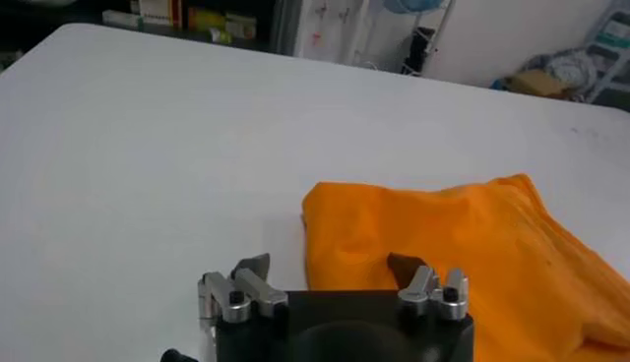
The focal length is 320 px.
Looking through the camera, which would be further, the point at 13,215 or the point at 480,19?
the point at 480,19

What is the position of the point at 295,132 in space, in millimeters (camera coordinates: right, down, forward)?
(-26, -60, 375)

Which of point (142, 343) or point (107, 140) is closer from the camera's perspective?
point (142, 343)

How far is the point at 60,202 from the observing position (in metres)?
0.23

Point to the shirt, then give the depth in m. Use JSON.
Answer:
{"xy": [463, 246], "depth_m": 0.264}

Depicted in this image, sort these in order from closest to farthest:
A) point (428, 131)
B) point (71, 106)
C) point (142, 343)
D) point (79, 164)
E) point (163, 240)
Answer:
1. point (142, 343)
2. point (163, 240)
3. point (79, 164)
4. point (71, 106)
5. point (428, 131)

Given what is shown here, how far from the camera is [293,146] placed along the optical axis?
1.156ft

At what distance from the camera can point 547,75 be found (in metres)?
2.19

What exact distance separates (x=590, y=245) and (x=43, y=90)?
23.03 inches

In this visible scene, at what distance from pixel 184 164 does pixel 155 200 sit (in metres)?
0.05

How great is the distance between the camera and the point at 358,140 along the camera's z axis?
394 millimetres

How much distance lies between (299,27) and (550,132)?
1.14 m

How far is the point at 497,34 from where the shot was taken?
6.808ft

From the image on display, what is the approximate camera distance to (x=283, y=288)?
0.22m

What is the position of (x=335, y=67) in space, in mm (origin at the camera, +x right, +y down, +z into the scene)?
(30, -207, 572)

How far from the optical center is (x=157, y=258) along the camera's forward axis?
0.697 feet

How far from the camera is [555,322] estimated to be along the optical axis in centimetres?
23.0

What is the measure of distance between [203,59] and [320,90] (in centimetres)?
17.8
